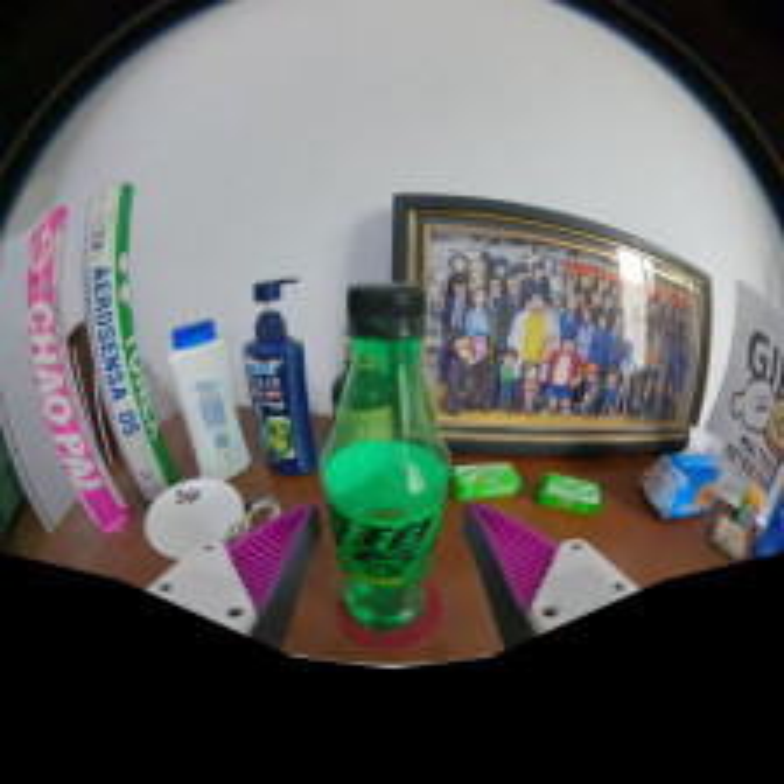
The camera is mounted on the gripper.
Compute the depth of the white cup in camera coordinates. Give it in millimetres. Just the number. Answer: 214
